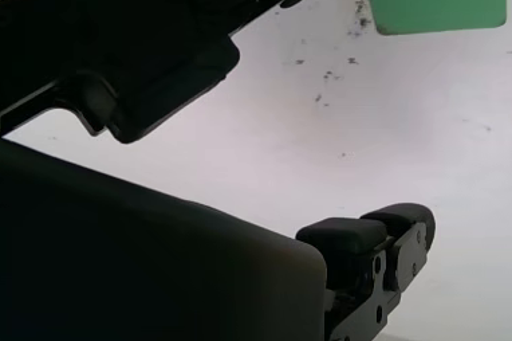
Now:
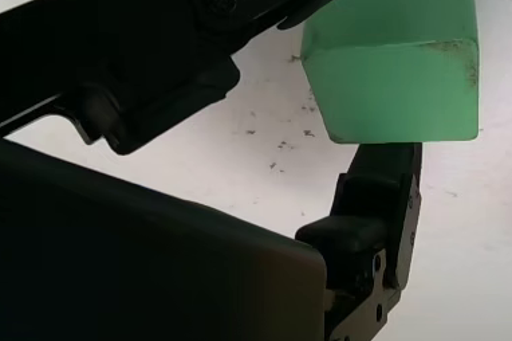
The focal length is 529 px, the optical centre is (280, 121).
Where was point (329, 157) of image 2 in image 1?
[371, 89]
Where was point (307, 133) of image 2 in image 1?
[351, 61]
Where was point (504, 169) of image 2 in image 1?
out of view
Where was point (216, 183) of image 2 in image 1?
[265, 120]
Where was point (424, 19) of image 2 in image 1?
out of view
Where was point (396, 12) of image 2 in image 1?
out of view
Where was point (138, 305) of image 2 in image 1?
on the gripper
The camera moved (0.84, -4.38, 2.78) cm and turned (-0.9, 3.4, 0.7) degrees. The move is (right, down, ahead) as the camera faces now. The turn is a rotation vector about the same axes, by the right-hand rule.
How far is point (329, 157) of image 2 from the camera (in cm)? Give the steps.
Match in image 1: (371, 89)
Lens distortion: small
Without the rotation = (371, 89) rotated by (0.9, -3.4, -0.7) degrees = (339, 80)
Parallax in y = 80 - 157 = -77 px
Pixels from centre = 80 - 121 = -41 px
Depth = (focal length · move down - pixels from centre · move ahead) / parallax = (529 · (-4.38) - (-41) · 2.78) / (-77) = (-2317.02 - (-113.98)) / (-77) = -2203.04 / (-77) = 28.6 cm
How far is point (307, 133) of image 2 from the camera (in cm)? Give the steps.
Match in image 1: (351, 61)
Lens distortion: small
Without the rotation = (351, 61) rotated by (0.9, -3.4, -0.7) degrees = (319, 52)
Parallax in y = 52 - 133 = -81 px
Pixels from centre = 52 - 121 = -69 px
Depth = (focal length · move down - pixels from centre · move ahead) / parallax = (529 · (-4.38) - (-69) · 2.78) / (-81) = (-2317.02 - (-191.82)) / (-81) = -2125.2 / (-81) = 26.2 cm
